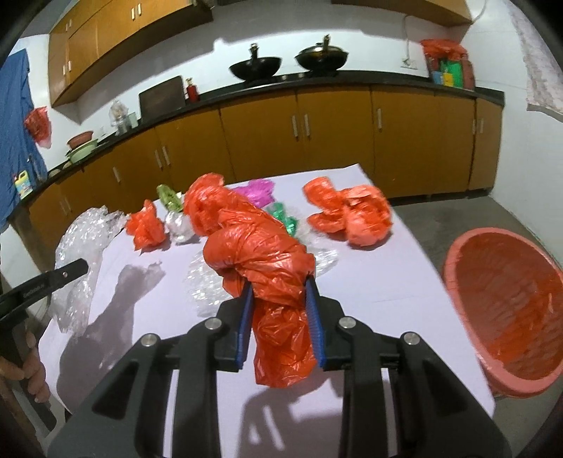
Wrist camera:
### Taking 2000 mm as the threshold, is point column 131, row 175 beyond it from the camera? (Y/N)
N.

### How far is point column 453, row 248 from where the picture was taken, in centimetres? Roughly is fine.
I'd say 22 cm.

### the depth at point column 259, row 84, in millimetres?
I'd estimate 1045 mm.

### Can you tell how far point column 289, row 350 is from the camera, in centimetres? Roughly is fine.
11 cm or so.

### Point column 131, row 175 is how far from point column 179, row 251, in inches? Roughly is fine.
It's about 45 in.

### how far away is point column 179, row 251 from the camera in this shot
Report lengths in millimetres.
Its depth is about 318 mm.

